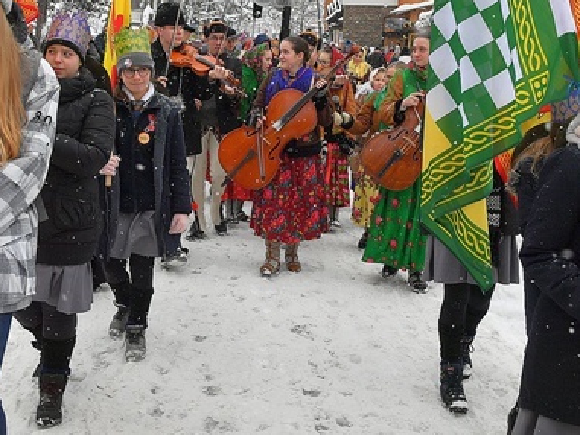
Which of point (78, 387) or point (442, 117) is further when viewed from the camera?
point (78, 387)

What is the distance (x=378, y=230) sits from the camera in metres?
6.44

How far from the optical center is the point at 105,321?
5.12m

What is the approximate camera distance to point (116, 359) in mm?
4514

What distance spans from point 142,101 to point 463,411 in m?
2.82

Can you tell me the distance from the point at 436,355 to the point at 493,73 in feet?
9.68

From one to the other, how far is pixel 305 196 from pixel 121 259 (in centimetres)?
244

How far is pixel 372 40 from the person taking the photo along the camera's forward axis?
3697 cm

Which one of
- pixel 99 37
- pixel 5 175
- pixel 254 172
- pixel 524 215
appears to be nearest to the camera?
pixel 5 175

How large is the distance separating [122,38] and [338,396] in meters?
2.76

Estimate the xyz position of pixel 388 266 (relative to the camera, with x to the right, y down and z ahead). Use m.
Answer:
(0.93, 0.46, 6.56)

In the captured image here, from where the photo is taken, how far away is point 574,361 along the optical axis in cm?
244

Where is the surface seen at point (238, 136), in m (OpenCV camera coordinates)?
(-0.50, -0.79, 6.53)

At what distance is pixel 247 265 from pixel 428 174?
4386mm

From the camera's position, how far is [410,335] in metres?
5.36

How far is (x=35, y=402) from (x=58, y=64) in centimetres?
191

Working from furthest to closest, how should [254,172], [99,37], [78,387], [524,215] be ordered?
[99,37], [254,172], [78,387], [524,215]

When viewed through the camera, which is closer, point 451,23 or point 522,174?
point 451,23

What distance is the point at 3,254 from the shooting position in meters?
2.44

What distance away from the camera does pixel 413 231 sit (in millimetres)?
6223

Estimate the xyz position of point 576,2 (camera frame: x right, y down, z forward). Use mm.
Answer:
(1413, -1069, 3381)

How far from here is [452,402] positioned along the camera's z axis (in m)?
4.19
